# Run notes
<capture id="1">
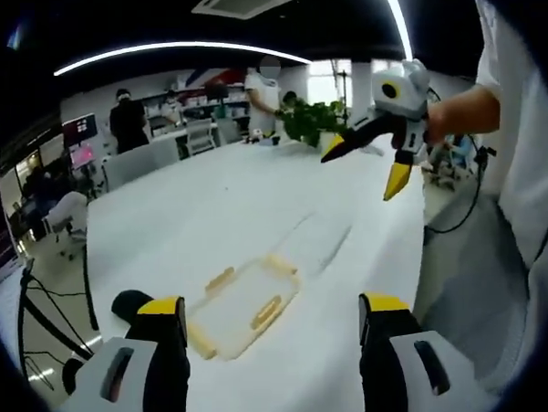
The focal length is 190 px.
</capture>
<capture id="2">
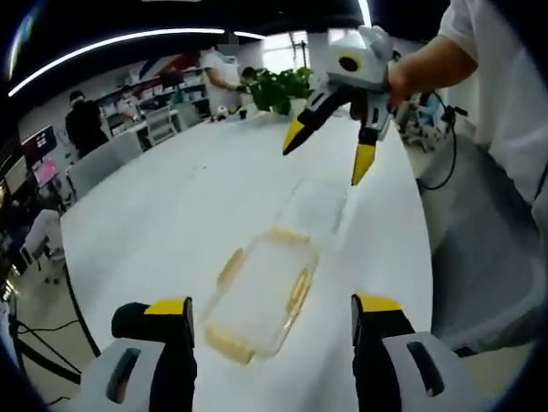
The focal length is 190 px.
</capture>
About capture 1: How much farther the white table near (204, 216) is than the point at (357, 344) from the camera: 12 inches.
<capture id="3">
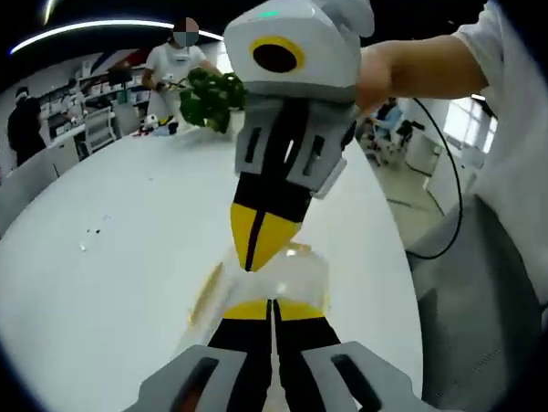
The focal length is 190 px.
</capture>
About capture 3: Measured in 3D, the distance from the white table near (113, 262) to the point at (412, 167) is 156 inches.
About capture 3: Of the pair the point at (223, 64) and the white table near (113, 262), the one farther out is the point at (223, 64).
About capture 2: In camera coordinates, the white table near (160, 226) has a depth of 14 inches.
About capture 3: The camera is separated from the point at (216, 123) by 24 inches.
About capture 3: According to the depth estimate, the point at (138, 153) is 23 inches from the camera.
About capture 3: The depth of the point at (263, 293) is 9 inches.
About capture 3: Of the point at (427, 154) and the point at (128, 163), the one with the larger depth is the point at (427, 154).
